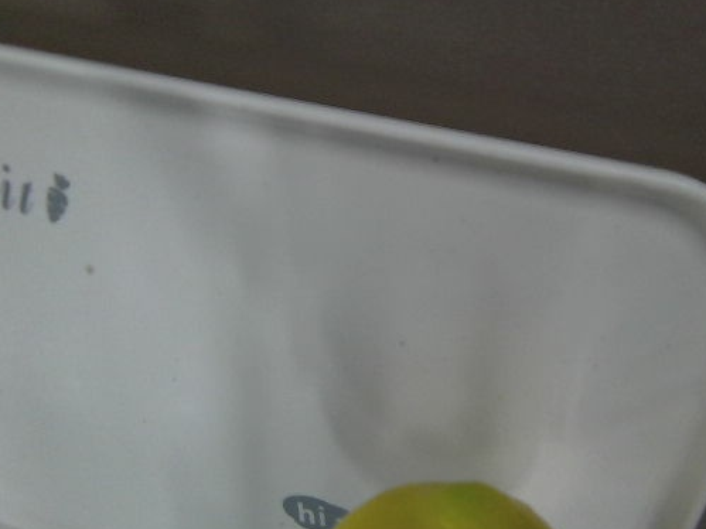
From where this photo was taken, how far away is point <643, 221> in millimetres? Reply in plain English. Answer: Its depth is about 146 millimetres.
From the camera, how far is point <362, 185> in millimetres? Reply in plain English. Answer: Approximately 166 millimetres.
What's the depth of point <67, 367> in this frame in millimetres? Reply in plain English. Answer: About 231 millimetres from the camera.
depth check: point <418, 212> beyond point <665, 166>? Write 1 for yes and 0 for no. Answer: 1
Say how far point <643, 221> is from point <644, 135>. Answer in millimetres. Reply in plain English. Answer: Roughly 19 millimetres in a straight line.
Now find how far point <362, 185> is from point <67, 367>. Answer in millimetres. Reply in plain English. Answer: Looks like 133 millimetres.
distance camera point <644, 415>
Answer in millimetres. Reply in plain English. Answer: Its depth is about 166 millimetres.
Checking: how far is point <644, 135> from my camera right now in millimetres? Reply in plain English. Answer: It's roughly 140 millimetres from the lens.
